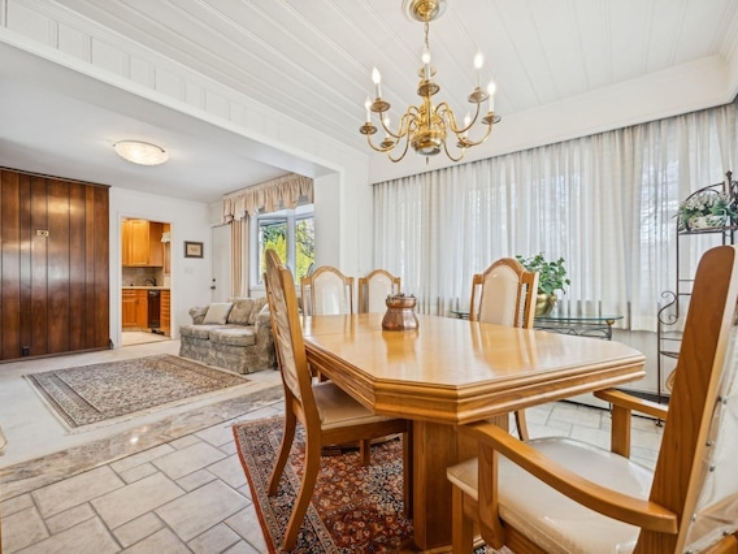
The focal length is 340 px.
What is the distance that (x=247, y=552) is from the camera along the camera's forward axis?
1276 millimetres

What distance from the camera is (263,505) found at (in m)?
1.53

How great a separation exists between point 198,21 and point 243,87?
0.71 m

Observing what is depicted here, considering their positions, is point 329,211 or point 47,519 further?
point 329,211

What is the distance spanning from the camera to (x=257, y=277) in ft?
20.6

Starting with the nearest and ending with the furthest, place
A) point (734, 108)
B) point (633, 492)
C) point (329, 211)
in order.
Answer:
point (633, 492) < point (734, 108) < point (329, 211)

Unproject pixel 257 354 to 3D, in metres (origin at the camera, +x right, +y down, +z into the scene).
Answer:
(-1.29, 0.90, 3.96)

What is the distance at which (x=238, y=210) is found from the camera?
5874 mm

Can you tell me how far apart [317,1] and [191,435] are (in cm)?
276

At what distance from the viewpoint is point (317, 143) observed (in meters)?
3.63

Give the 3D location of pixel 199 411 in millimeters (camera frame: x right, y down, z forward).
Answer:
(-1328, 1051, 2660)

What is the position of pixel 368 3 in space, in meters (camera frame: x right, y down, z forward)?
(-0.01, -1.54, 1.94)

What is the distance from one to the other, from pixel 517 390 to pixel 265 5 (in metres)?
2.33

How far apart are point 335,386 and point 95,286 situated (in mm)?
5388

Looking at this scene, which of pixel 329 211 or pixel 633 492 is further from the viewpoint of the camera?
pixel 329 211

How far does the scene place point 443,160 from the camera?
12.5 ft

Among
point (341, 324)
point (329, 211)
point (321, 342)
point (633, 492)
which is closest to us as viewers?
point (633, 492)

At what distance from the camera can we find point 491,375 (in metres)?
0.88

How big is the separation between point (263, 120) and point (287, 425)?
263 cm

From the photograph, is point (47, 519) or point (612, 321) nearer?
point (47, 519)

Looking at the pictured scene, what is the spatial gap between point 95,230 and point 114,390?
3.25 metres

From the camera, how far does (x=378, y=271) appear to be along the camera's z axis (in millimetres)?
3312

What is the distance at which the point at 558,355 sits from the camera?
110 cm
